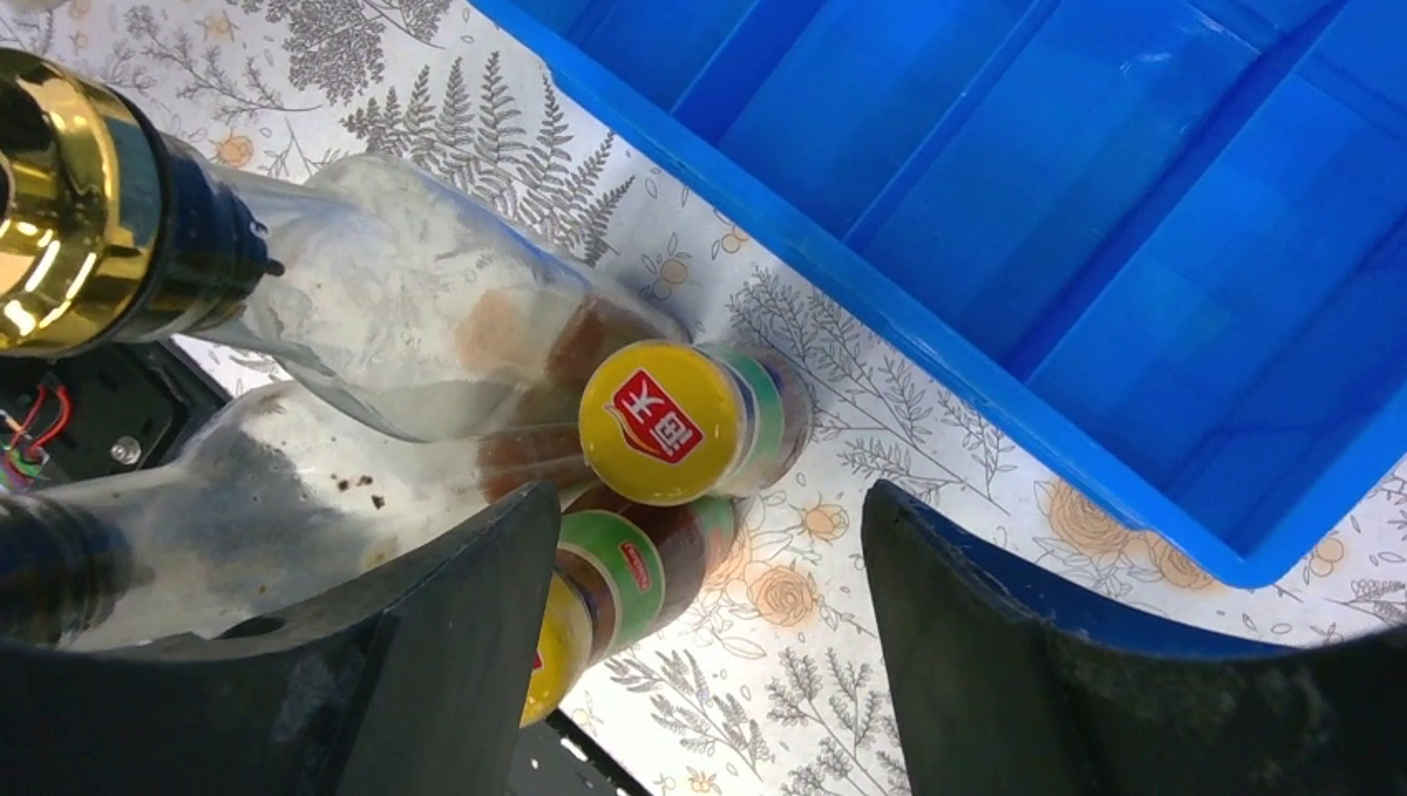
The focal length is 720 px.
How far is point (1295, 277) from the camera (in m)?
0.288
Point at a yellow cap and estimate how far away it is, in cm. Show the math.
Position in the image: (661, 402)
Opposite edges: (579, 423), (744, 423)
Apparent size = 744 - 579 = 165 px
Real size: about 3.3 cm
Distance = focal length * real size / apparent size = 720 * 3.3 / 165 = 14.4 cm
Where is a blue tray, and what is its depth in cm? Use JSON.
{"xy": [1082, 183], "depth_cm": 30.1}
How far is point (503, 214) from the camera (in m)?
0.349
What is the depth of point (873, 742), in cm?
31.9
